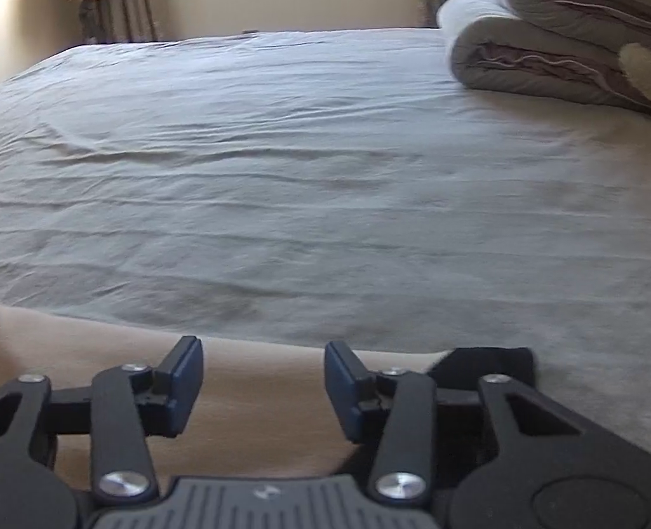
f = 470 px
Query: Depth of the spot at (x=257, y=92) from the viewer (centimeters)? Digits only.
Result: 75.2
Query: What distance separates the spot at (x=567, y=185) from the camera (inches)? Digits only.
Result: 16.3
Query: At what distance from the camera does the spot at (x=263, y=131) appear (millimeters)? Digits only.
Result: 571
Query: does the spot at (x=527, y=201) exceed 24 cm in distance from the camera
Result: Yes
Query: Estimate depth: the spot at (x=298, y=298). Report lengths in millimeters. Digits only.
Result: 303
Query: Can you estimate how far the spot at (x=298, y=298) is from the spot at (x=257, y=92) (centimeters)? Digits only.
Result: 55.4
